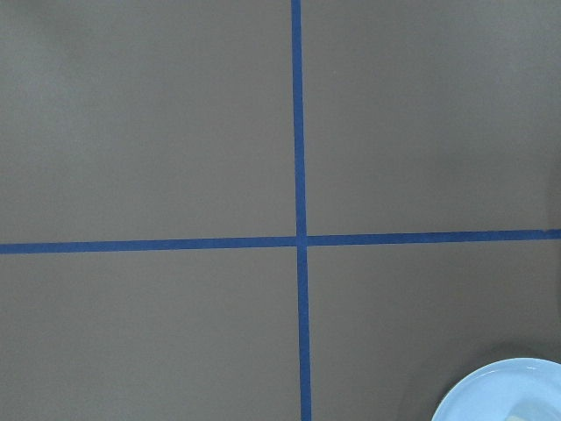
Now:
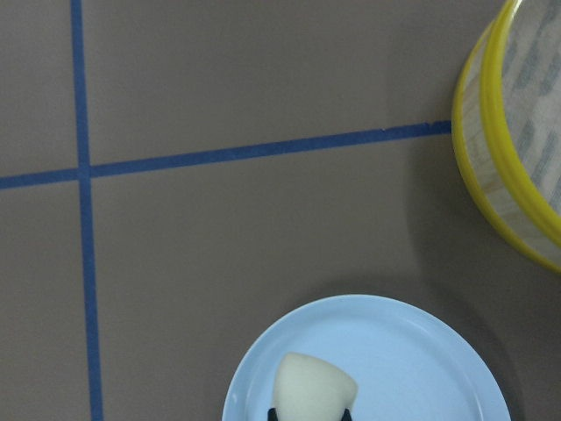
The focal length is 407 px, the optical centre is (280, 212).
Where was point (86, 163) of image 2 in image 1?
[303, 233]
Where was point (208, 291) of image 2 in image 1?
[403, 345]
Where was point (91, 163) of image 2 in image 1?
[307, 234]
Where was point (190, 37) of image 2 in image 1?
[393, 139]
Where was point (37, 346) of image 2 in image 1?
[257, 381]
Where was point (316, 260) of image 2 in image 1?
[489, 327]
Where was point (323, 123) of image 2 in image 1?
[497, 220]
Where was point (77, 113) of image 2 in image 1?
[296, 191]
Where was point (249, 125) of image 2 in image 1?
[439, 216]
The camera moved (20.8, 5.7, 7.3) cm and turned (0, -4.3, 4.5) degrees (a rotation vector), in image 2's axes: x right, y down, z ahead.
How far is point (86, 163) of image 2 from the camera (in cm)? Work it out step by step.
In image 1: (303, 233)
Lens distortion: small
With the camera's turn undone = (303, 233) rotated by (0, 4.3, -4.5) degrees = (335, 230)
Disparity in x = 335 - 86 = 249 px
Pixels from centre = 335 - 280 = 55 px
Depth = (focal length × move right - pixels from centre × move ahead) / disparity = (407 × 20.8 - 55 × 7.3) / 249 = (8465.6 - 401.5) / 249 = 8064.1 / 249 = 32.4 cm
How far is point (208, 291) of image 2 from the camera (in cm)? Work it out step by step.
In image 1: (403, 345)
Lens distortion: small
With the camera's turn undone = (403, 345) rotated by (0, 4.3, -4.5) degrees = (448, 337)
Disparity in x = 448 - 208 = 240 px
Pixels from centre = 448 - 280 = 168 px
Depth = (focal length × move right - pixels from centre × move ahead) / disparity = (407 × 20.8 - 168 × 7.3) / 240 = (8465.6 - 1226.4) / 240 = 7239.2 / 240 = 30.2 cm
